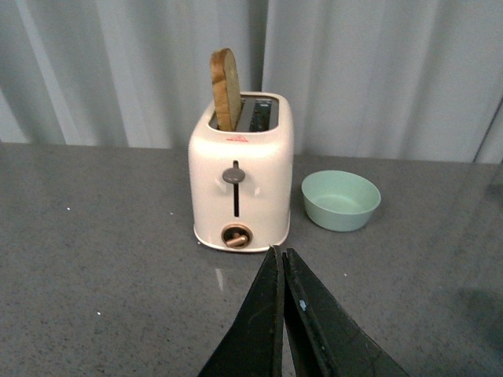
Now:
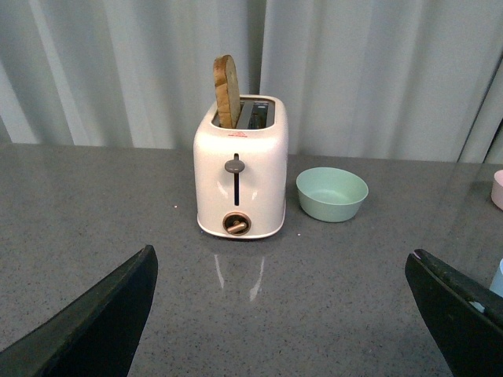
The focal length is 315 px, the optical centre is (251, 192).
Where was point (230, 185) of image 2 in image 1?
[229, 195]
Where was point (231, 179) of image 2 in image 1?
[230, 189]
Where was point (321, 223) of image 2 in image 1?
[328, 233]
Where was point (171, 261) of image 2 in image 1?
[165, 278]
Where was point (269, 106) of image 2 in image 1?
[272, 104]
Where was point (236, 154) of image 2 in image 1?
[235, 161]
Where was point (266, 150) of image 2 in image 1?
[268, 156]
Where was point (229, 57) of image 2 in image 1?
[228, 51]
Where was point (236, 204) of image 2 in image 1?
[236, 216]
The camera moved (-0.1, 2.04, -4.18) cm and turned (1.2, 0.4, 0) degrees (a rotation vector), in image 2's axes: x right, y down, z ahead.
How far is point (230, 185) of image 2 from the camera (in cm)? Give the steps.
Match in image 1: (229, 195)
Lens distortion: small
With the camera's turn undone = (229, 195) rotated by (-1.2, -0.4, 0) degrees = (227, 202)
Parallax in y = 202 - 185 = 17 px
Pixels from centre = 202 - 192 = 10 px
Depth = (focal length * move down - pixels from centre * move ahead) / parallax = (315 * 2.04 - 10 * (-4.18)) / 17 = (642.6 - (-41.8)) / 17 = 684.4 / 17 = 40.3 cm
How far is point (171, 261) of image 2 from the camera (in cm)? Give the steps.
Match in image 1: (165, 278)
Lens distortion: small
With the camera's turn undone = (165, 278) rotated by (-1.2, -0.4, 0) degrees = (162, 285)
Parallax in y = 285 - 261 = 24 px
Pixels from centre = 285 - 192 = 93 px
Depth = (focal length * move down - pixels from centre * move ahead) / parallax = (315 * 2.04 - 93 * (-4.18)) / 24 = (642.6 - (-388.74)) / 24 = 1031.34 / 24 = 43.0 cm
